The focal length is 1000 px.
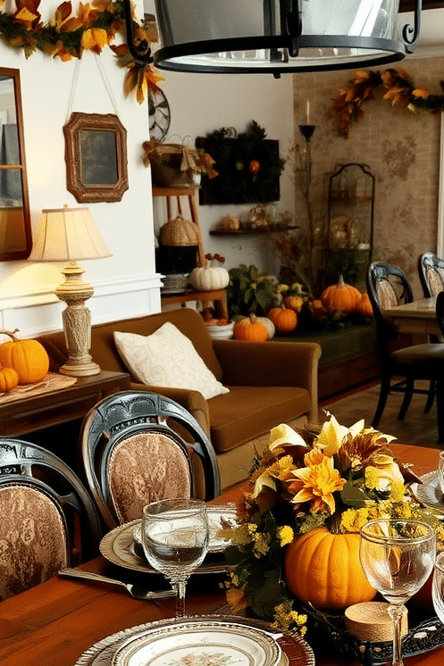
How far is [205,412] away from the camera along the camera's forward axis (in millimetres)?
4194

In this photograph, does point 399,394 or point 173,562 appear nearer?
point 173,562

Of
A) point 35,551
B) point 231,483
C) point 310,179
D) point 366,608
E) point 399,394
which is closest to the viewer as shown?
point 366,608

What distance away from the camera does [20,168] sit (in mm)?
4336

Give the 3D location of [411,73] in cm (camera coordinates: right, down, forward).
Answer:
(149, -202, 805)

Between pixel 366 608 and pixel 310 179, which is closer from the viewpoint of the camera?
pixel 366 608

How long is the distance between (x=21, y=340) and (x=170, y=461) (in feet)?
6.53

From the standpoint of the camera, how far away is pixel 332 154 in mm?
8437

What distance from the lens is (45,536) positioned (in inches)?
77.6

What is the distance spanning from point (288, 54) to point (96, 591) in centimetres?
89

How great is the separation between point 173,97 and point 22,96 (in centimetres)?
263

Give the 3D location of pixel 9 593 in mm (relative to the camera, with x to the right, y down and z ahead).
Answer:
(-408, 499, 1904)

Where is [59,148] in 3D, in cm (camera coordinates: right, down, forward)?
(-70, -79, 455)

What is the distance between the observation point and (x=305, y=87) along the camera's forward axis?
8399mm

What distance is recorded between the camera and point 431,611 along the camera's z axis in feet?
4.59

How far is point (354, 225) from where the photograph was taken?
832 centimetres

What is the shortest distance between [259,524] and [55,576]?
48 cm

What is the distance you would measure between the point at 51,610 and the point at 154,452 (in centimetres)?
77

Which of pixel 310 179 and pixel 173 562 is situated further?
pixel 310 179

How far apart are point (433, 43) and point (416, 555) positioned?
720 centimetres

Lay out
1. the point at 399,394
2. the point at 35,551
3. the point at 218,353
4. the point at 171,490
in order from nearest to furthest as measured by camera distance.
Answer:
1. the point at 35,551
2. the point at 171,490
3. the point at 218,353
4. the point at 399,394

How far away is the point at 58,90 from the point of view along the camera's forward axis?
4.54m

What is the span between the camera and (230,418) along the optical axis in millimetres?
4465
